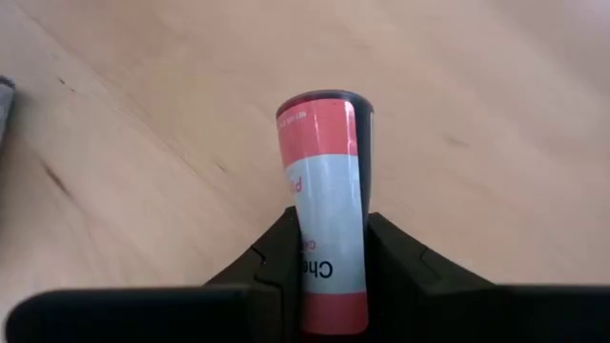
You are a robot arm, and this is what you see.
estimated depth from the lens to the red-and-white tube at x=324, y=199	9 cm
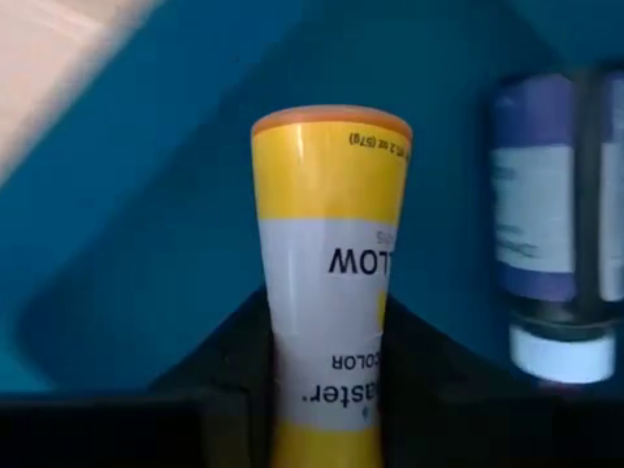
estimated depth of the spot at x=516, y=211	14 cm
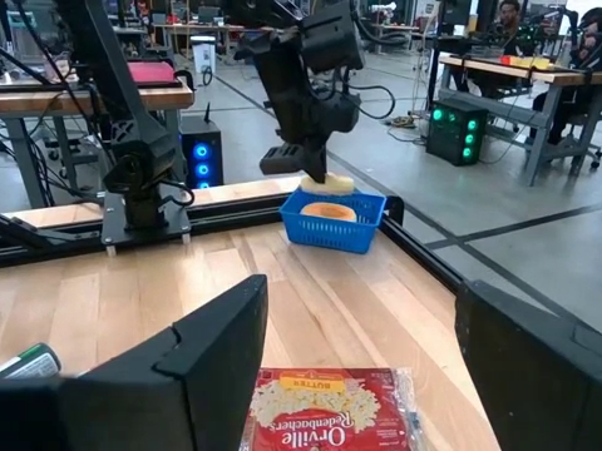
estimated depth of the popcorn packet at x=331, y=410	37 cm
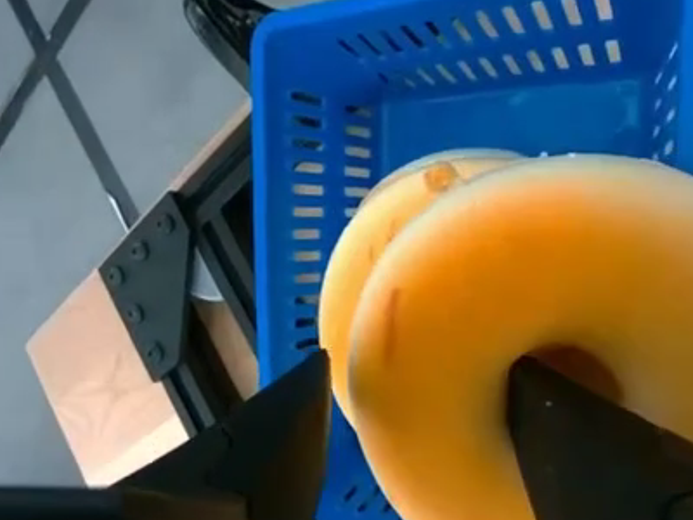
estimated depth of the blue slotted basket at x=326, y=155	19 cm
